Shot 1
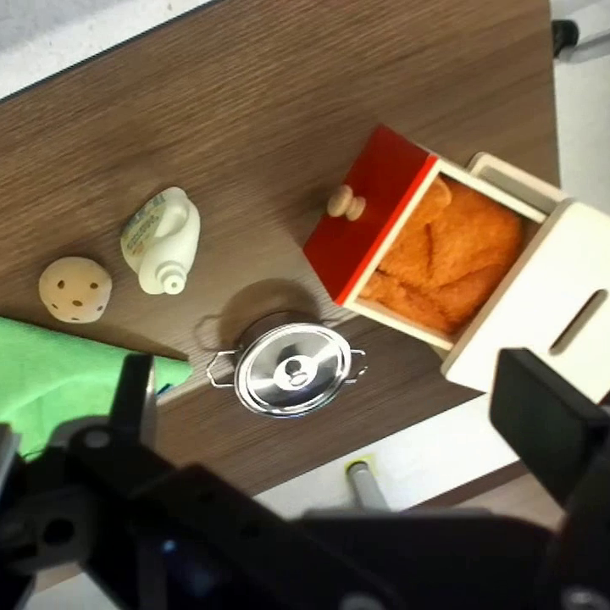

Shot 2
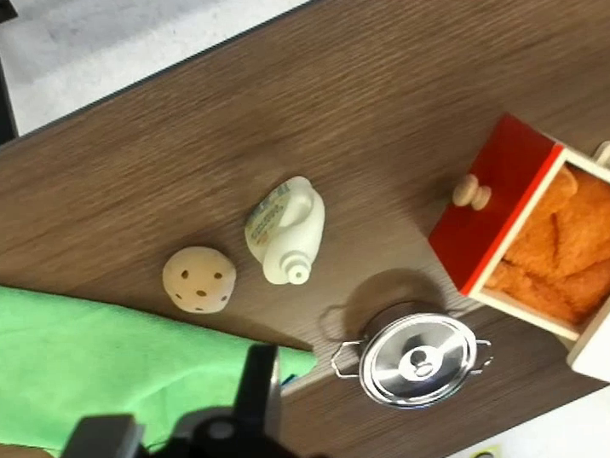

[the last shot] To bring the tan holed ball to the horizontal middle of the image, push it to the right.
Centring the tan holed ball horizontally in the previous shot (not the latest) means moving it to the right.
